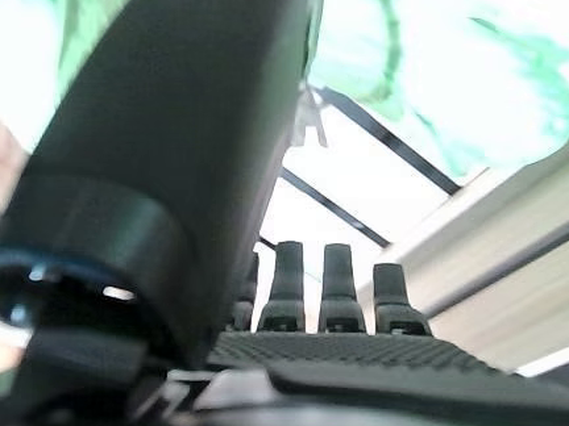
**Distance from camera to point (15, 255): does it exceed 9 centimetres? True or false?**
False

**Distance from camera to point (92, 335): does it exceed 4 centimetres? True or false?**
True

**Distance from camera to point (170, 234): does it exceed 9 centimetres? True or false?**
False

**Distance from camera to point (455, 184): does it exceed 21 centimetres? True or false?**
True

